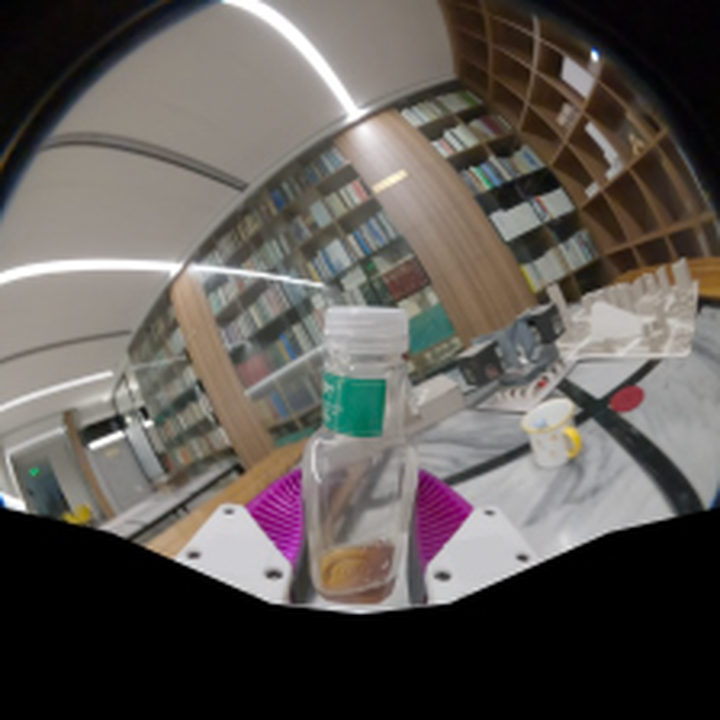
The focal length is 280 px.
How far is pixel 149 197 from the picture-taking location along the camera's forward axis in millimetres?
1761

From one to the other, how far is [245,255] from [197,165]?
1.204 meters

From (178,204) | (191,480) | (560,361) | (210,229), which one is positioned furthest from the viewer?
(210,229)

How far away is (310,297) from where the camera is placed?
260.6 cm

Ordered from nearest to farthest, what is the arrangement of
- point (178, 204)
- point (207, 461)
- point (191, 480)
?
point (178, 204) < point (191, 480) < point (207, 461)

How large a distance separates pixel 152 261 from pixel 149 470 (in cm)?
540.6

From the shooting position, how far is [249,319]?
285.5 centimetres

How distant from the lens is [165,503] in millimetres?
1780

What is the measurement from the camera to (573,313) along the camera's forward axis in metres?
1.153

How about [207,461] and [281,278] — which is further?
[207,461]

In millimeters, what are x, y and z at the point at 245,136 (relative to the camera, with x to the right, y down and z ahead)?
(-1074, -2085, 1813)

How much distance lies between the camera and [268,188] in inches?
99.60

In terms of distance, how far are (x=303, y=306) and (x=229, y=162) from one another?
5.742 ft

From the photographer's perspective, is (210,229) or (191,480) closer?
(191,480)

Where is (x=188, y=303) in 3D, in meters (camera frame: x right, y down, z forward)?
(-2.236, -0.717, 3.101)

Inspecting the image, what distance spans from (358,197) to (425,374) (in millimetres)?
1727

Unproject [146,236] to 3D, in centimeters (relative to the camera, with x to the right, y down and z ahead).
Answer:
(-242.2, -138.8, 221.5)

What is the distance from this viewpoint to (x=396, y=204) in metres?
2.209

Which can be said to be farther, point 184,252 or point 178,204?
point 184,252

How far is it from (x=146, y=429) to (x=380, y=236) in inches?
238.60

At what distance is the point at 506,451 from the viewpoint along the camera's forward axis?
0.519m

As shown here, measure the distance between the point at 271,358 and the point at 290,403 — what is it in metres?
0.513

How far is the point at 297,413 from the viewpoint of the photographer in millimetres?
2863
